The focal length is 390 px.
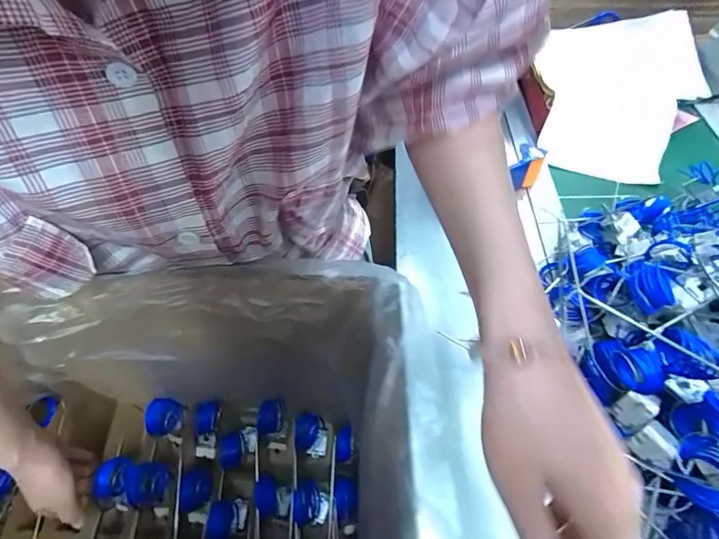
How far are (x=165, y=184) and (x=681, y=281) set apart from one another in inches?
19.69

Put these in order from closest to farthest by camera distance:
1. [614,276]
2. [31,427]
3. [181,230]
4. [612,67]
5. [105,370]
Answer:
1. [181,230]
2. [31,427]
3. [105,370]
4. [614,276]
5. [612,67]

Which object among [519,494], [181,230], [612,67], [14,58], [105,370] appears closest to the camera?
[14,58]

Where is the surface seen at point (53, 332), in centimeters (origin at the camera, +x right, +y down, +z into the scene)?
(-23.9, 4.9, 29.4)

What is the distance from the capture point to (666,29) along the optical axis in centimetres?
83.7

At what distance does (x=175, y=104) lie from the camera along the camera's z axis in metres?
0.193

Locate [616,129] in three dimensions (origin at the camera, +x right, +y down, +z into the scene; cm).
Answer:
(53.7, -29.7, 85.3)

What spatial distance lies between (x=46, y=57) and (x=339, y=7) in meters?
0.130

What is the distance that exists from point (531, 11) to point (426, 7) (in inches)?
2.41

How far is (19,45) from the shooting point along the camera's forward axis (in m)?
0.151

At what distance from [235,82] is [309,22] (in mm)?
45

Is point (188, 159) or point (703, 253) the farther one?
point (703, 253)

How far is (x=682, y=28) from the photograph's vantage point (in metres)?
0.805

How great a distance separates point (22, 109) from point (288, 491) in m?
0.516

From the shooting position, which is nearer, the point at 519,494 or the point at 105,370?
the point at 519,494

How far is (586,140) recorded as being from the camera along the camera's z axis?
2.984ft

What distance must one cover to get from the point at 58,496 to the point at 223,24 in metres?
0.479

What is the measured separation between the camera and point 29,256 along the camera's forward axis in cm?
21.9

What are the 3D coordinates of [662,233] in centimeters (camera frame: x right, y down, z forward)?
(41.5, -5.2, 56.9)

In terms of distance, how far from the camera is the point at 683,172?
701 mm

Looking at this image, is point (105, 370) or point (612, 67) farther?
point (612, 67)

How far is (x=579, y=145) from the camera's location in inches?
36.46

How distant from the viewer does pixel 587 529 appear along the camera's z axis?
0.193 m
